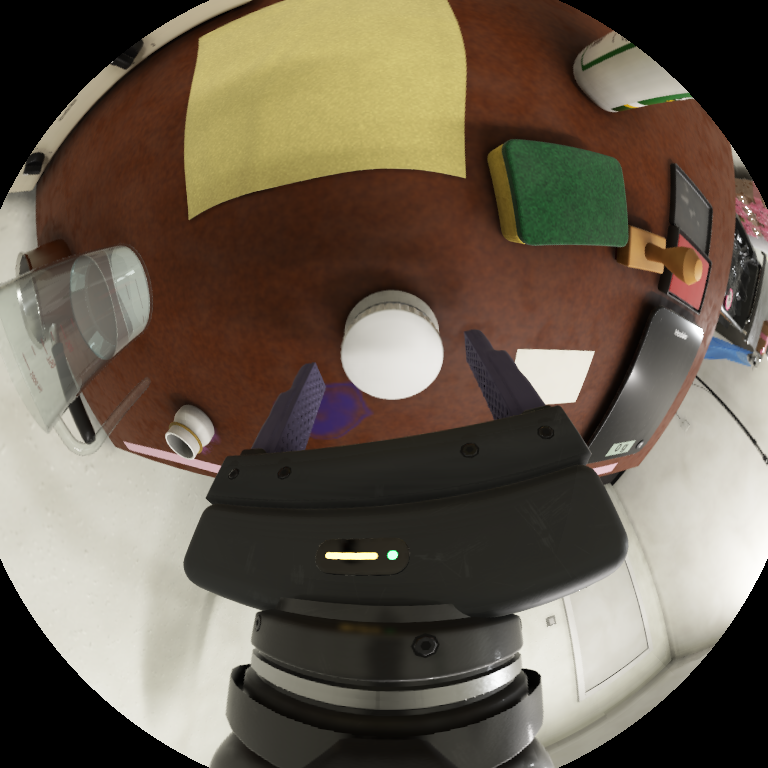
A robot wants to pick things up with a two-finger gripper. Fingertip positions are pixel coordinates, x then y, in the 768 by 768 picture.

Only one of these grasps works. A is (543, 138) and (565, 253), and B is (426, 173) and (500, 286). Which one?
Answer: A

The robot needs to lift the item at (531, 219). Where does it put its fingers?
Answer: [[545, 138], [563, 255]]

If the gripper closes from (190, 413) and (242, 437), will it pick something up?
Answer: No

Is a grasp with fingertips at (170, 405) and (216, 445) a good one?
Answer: Yes

